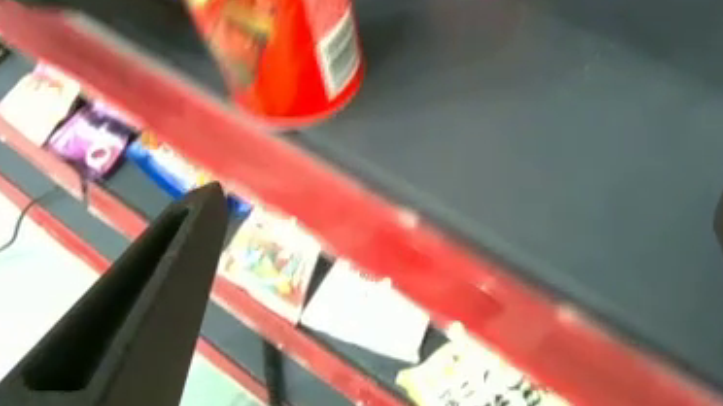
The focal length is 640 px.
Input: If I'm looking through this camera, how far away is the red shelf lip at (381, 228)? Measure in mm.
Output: 281 mm
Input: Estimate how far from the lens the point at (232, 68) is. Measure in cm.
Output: 27.8 cm
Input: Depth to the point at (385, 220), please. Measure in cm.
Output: 27.7 cm
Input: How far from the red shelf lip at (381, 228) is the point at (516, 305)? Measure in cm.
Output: 6.8 cm
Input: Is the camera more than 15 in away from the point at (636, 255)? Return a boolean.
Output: False
